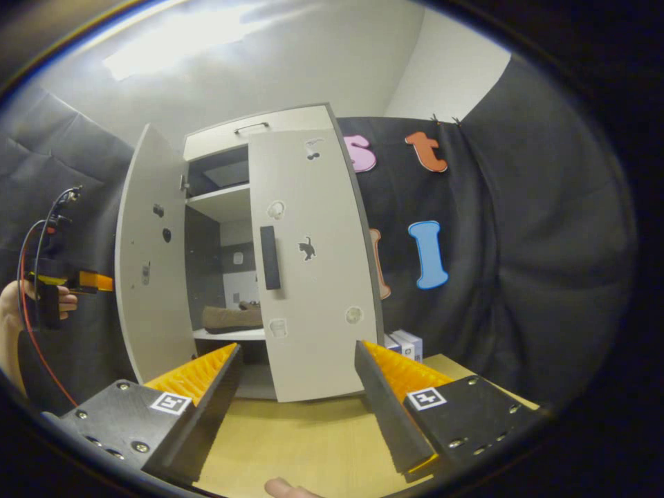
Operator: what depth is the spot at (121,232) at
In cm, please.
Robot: 27.0 cm
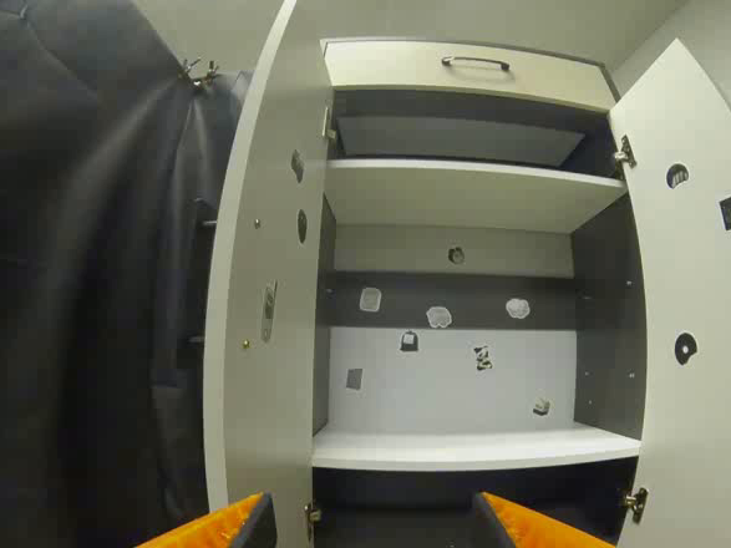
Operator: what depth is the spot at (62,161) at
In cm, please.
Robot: 49.3 cm
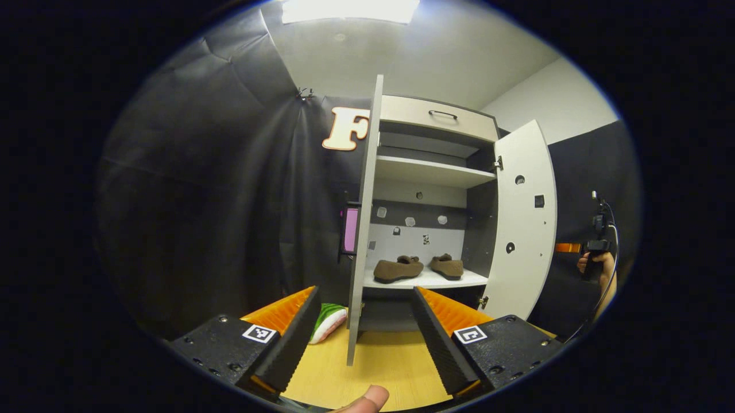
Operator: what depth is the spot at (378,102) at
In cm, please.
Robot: 30.5 cm
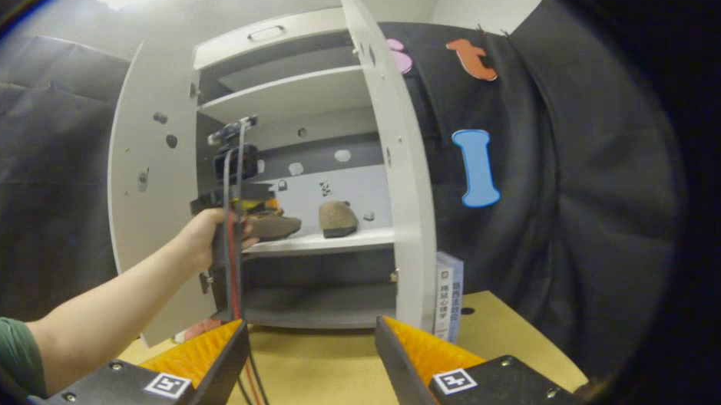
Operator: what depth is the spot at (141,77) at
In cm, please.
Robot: 30.4 cm
